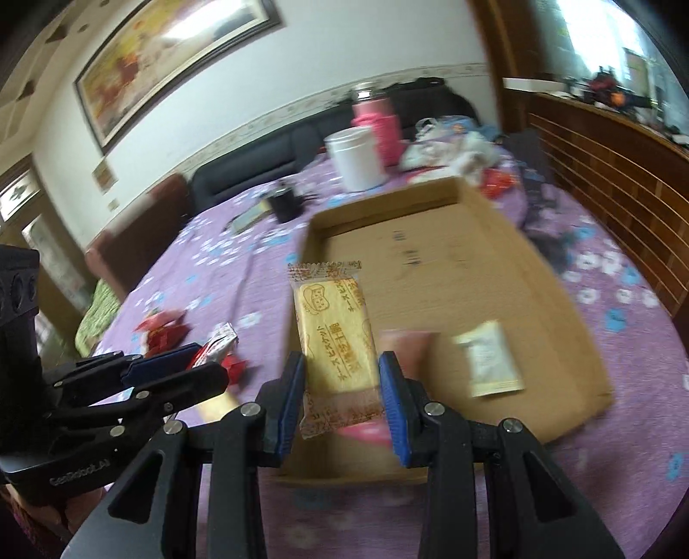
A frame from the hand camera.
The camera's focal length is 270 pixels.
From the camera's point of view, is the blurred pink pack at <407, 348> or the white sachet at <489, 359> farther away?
The blurred pink pack.
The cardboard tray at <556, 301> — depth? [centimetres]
14.6 cm.
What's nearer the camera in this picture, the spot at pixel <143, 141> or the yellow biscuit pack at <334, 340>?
The yellow biscuit pack at <334, 340>.
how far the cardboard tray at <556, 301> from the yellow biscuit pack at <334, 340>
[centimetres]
16.2 cm.
